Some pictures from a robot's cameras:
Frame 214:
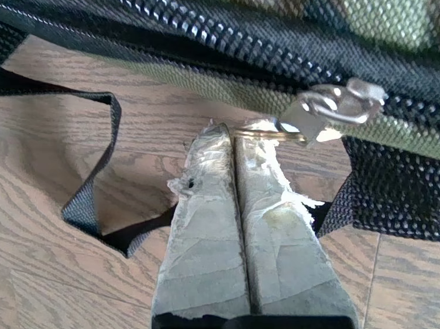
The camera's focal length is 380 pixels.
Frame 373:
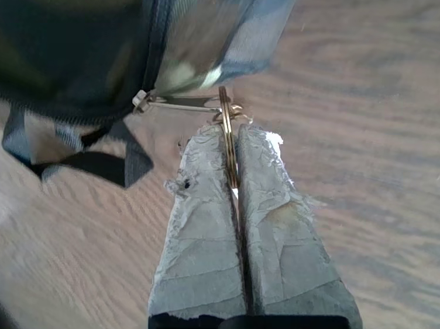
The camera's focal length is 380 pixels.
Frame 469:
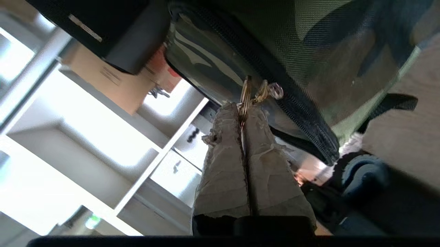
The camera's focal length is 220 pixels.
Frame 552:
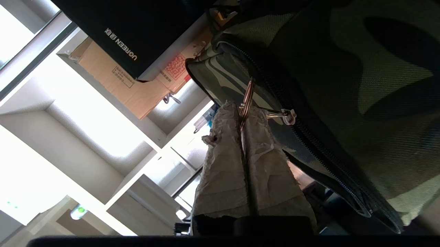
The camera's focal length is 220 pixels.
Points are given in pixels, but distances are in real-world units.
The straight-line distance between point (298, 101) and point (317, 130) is 2.6 centimetres.
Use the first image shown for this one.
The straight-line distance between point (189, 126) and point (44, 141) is 12.4 centimetres.
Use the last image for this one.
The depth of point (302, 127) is 17.2 centimetres.
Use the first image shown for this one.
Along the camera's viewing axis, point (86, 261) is 30.6 centimetres out.
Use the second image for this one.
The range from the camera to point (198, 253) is 8.0 centimetres.
